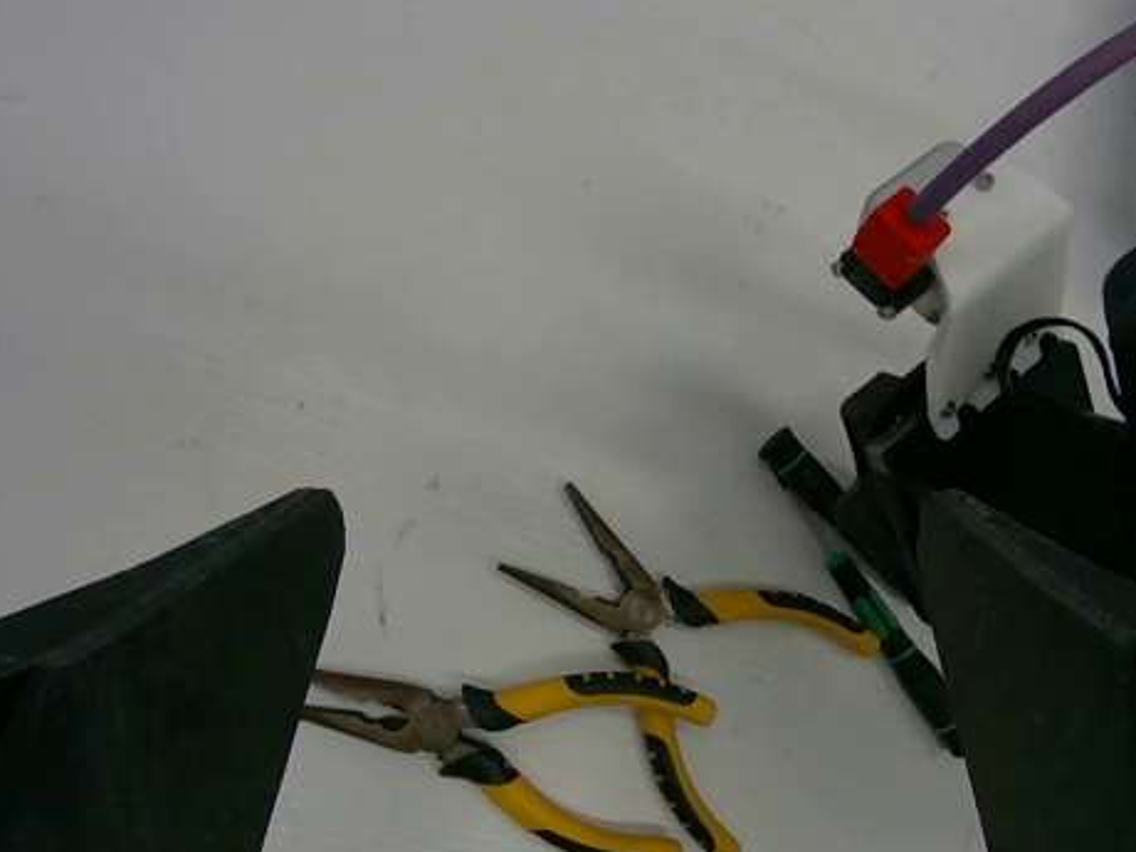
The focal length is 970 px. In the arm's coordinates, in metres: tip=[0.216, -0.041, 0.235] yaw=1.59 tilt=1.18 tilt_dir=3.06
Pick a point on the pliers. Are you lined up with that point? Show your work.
Pliers: at (430, 724)
Going straight down, the gripper lands at: (511, 616)
Gap right in the image ≈ -0.029 m
Gap up in the image ≈ -0.040 m
Image right, in the arm's axes = (cos(yaw), sin(yaw)) = (cos(1.59), sin(1.59)) = (-0.019, 1.000)
Image up, in the arm's axes = (-sin(yaw), cos(yaw)) = (-1.000, -0.019)
Move = gap right · image right + gap up · image up = -0.029 · (-0.019, 1.000) + (-0.040) · (-1.000, -0.019) = (0.041, -0.028) m
Goal = tip + move = (0.216, -0.041) + (0.041, -0.028) = (0.257, -0.069) m
Length of the move = √(0.041² + (-0.028)²) = 0.050 m
Lined up (within 0.02 m)? 0.050 ≥ 0.02, so no
